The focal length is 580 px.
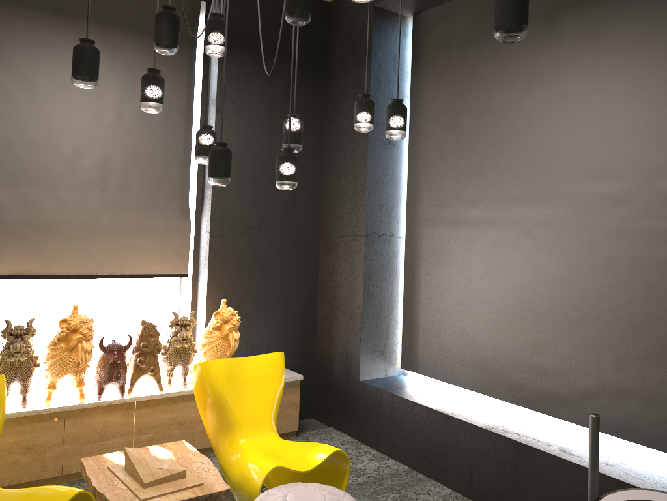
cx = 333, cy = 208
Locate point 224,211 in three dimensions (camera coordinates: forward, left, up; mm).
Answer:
(4886, 925, -20)

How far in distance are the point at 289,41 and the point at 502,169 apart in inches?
90.5

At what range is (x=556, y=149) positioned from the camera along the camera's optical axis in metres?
3.91

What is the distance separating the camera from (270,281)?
5.13 metres

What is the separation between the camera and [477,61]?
14.9 ft

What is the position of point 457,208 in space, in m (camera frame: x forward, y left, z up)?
(4.61, -0.99, 0.00)

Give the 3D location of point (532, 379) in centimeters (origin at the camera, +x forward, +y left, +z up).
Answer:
(396, -137, -117)

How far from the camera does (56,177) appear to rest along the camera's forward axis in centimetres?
435

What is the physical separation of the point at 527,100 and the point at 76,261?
11.7 feet

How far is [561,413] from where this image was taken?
3.77 m

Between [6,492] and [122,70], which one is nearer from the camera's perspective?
[6,492]

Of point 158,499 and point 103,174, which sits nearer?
point 158,499

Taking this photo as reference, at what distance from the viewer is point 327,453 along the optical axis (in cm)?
342

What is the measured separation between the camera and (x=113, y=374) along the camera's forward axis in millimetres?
3899

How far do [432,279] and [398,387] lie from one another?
92 cm

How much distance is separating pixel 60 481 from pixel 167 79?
10.2 feet

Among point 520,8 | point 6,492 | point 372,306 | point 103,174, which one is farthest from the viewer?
point 372,306

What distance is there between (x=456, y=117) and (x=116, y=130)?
2.73 metres

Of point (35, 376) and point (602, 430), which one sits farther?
point (35, 376)

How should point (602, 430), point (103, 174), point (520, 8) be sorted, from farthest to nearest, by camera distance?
point (103, 174)
point (602, 430)
point (520, 8)

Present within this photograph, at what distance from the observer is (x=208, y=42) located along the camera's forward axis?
10.4 feet

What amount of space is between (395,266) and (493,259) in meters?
1.02

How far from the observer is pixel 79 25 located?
14.6 feet
